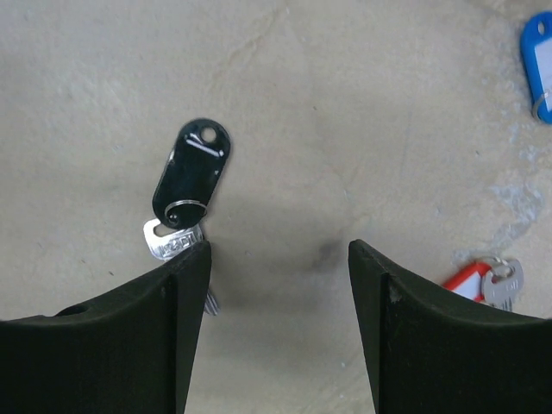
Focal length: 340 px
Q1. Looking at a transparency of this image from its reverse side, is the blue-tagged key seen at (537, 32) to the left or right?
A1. Left

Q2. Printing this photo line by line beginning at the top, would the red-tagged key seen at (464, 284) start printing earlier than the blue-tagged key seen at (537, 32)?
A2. No

